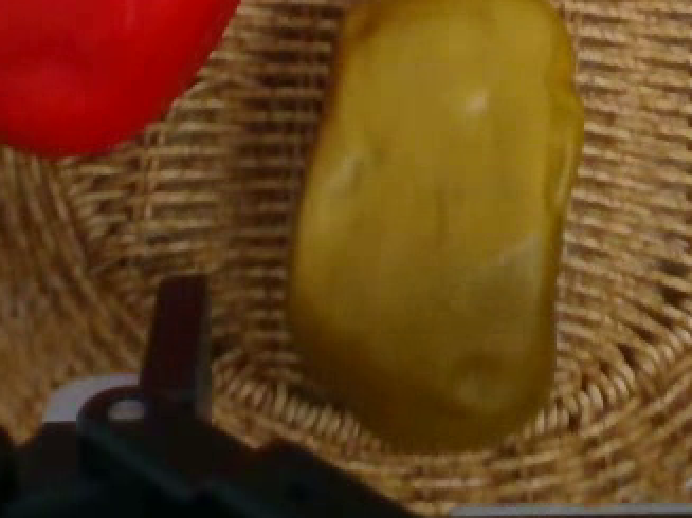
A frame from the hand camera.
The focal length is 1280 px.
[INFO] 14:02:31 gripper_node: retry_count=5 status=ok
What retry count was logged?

The logged retry count was 5.

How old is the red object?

The photo doesn't show how old it is.

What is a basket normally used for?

Holding or carrying things

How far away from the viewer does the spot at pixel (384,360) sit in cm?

23.6 cm

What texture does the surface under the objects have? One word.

Woven

